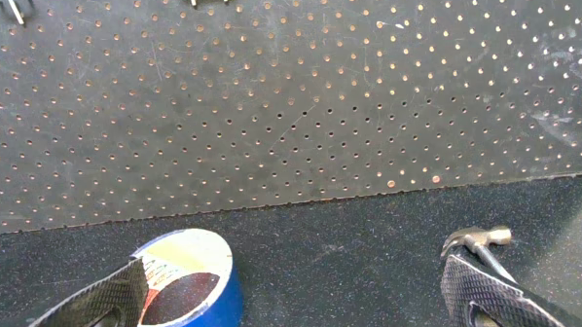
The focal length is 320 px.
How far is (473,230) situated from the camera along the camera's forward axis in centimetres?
28.8

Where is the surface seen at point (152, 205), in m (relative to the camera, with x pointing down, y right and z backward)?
(0.048, -0.156, -0.361)

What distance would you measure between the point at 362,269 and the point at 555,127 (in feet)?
0.84

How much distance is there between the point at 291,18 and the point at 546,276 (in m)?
0.30

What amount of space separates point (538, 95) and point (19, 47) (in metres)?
0.50

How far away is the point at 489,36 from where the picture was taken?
29.3 centimetres

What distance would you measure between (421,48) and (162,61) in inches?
9.63

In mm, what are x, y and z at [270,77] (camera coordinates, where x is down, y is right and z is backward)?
(-83, -20, -306)

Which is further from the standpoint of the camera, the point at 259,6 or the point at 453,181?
the point at 453,181

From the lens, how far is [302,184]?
35.2 cm

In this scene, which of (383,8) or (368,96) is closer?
(383,8)

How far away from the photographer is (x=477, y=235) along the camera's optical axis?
0.28 meters

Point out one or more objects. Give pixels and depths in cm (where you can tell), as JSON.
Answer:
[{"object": "small hammer", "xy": [481, 245]}, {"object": "blue tape roll", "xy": [185, 281], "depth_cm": 27.7}]

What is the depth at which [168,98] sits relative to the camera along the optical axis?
31.4 cm

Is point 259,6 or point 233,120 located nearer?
point 259,6

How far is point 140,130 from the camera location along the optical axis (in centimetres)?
32.6

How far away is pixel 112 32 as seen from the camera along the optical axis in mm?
291

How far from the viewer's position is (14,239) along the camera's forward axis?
361mm
